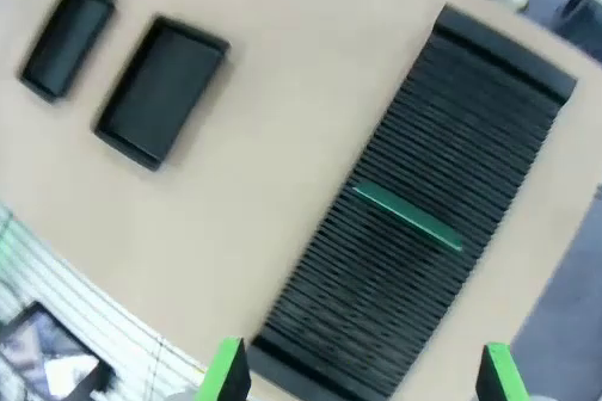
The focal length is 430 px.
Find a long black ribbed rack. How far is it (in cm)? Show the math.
Pixel: (419, 208)
Edges: (344, 184), (477, 260)
Size in the image = √((477 − 344)² + (260 − 184)²) = 153 px
Real size ≈ 17.3 cm
Distance = focal length × real size / size in the image = 430 × 17.3 / 153 = 48.6 cm
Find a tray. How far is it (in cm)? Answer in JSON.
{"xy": [174, 62], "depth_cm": 51.5}
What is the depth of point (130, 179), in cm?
52.4
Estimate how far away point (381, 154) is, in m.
0.48
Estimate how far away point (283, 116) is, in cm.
50.5
